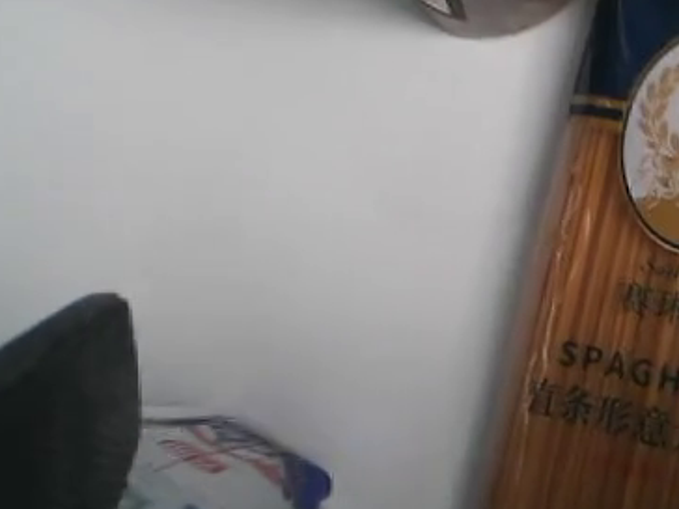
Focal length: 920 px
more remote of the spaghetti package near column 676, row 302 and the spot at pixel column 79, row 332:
the spaghetti package near column 676, row 302
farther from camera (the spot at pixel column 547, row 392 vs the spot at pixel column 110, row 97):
the spot at pixel column 110, row 97
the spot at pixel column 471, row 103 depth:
312 mm
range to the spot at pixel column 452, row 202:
307 mm
